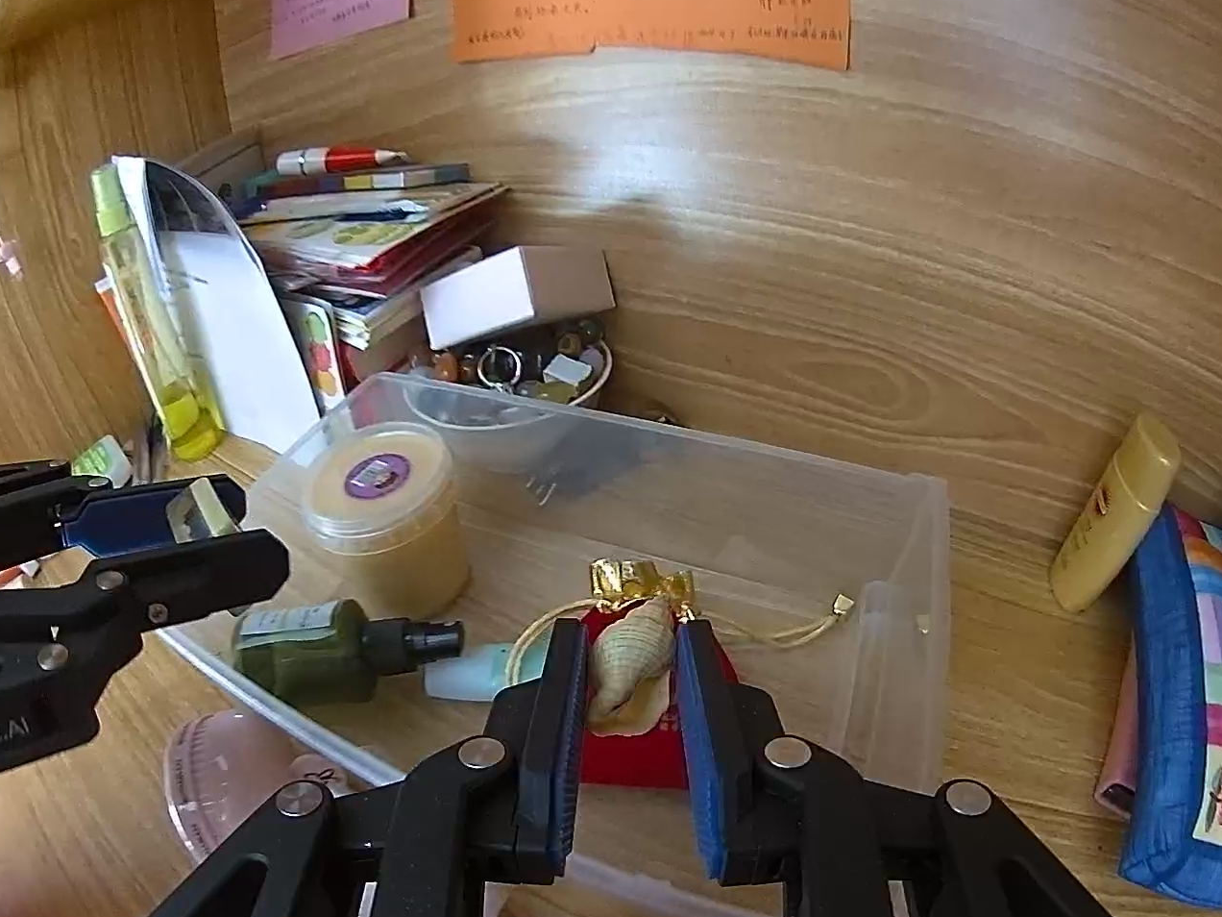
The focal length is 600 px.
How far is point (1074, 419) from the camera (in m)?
0.226
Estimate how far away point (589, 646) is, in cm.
12.3
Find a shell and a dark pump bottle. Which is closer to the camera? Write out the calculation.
Shell: at (632, 651), depth ≈ 11.9 cm
Dark pump bottle: at (311, 655), depth ≈ 19.1 cm
Compare the depths: 11.9 < 19.1
Closer: shell
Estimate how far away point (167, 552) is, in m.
0.103
